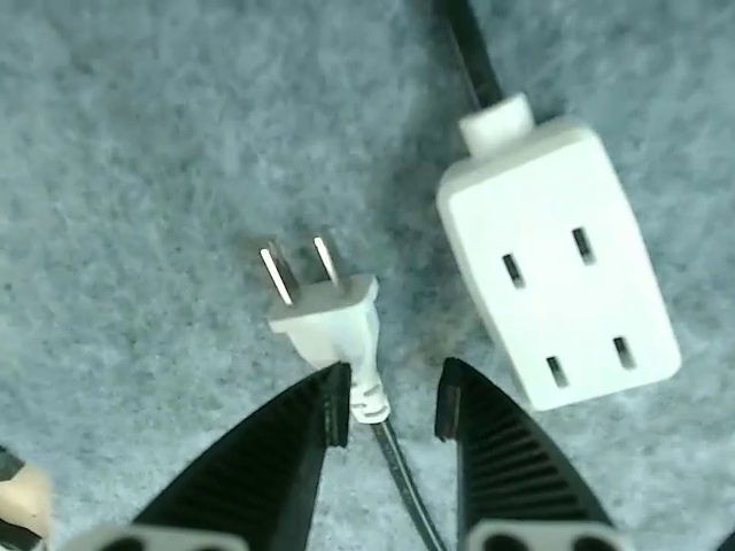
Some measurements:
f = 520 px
Question: Compared with the white two-prong plug, which side is the white outlet block located at (557,258) on in the image, left or right?
A. right
B. left
Answer: A. right

Question: Is the white outlet block located at (557,258) more than 2 cm wide from edge to edge?
A. No
B. Yes
Answer: B. Yes

